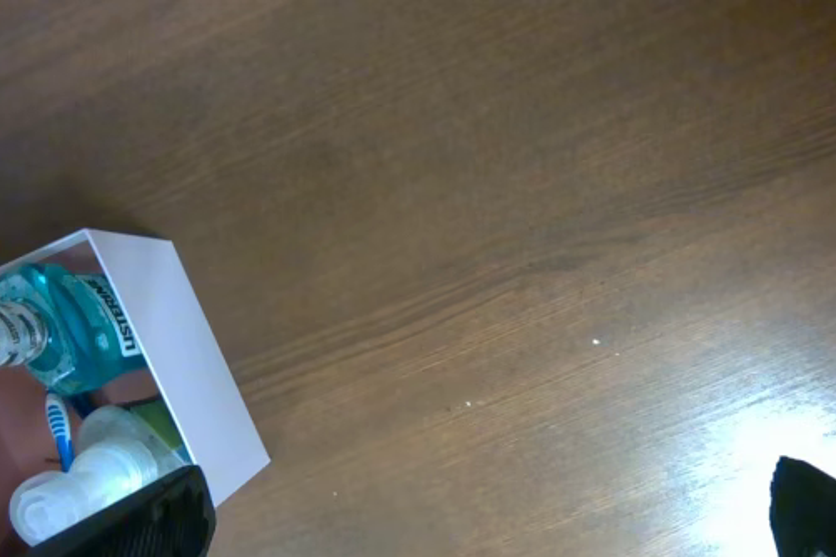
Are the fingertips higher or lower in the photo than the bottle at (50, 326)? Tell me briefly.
The fingertips are lower in the photo.
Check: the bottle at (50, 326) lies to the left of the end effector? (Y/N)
Y
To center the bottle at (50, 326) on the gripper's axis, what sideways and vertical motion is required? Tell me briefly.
The gripper should go 224mm left and 60mm down.
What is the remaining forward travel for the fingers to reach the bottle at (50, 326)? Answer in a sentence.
The forward distance from the fingertips along the gripper's pointing direction to the bottle at (50, 326) is 180mm.
